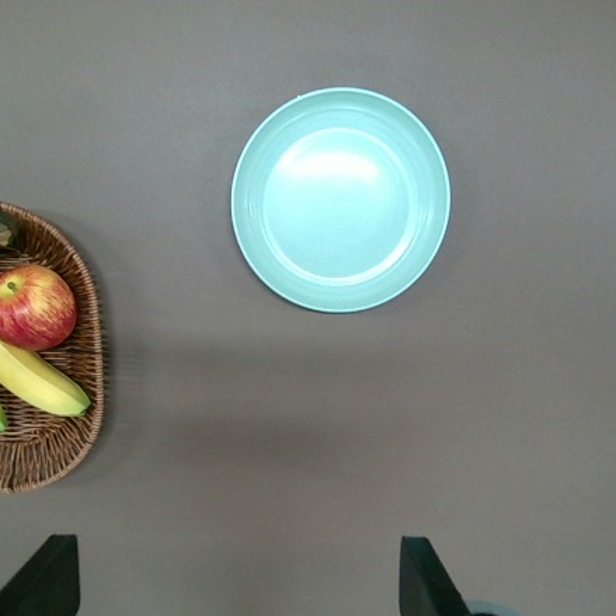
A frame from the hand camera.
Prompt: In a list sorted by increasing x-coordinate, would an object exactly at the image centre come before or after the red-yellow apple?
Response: After

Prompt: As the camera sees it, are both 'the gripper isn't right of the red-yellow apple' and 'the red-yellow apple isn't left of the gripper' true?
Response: No

